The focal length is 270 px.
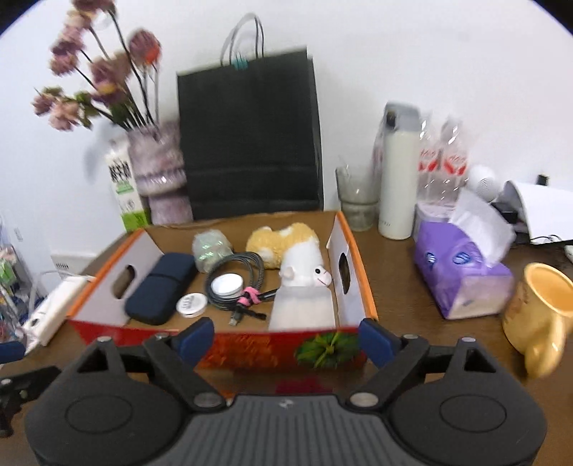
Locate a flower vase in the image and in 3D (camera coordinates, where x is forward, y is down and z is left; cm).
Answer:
(161, 172), at (46.2, -16.7, 24.9)

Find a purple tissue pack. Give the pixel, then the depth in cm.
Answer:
[462,276], 24.0 cm

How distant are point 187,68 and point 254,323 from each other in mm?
525

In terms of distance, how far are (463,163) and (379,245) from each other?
249 mm

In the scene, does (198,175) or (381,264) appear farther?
(198,175)

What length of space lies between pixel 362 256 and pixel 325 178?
0.675ft

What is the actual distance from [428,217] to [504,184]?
0.987 feet

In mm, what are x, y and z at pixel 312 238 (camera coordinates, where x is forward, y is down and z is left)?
(350, -25, -32)

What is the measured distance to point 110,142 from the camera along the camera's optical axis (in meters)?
0.479

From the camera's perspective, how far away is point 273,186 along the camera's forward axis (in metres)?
0.449

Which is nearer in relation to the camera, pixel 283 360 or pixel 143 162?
pixel 283 360

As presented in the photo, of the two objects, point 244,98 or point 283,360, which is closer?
point 283,360

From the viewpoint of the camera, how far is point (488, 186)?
15.91 inches

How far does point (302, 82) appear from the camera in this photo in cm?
34.0

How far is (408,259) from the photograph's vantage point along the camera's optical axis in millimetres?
386

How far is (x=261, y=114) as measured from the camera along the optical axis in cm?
38.6

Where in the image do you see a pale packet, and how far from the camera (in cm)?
(301, 308), 26.3 cm

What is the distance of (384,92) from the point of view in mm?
414

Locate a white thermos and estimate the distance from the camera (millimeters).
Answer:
(399, 172), 376 millimeters

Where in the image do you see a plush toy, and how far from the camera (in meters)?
(303,265), 0.314 meters

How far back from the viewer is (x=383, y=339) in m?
0.102

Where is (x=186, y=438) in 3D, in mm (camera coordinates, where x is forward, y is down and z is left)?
(41, 36, 20)

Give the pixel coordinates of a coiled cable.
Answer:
(235, 271)
